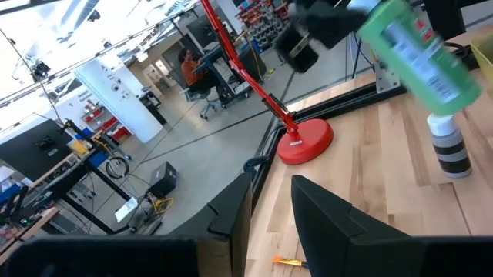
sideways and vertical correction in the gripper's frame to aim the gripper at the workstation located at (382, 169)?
Shift 223 millimetres to the right and 141 millimetres down.
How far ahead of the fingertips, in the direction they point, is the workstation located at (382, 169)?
The workstation located at (382, 169) is 296 millimetres ahead.
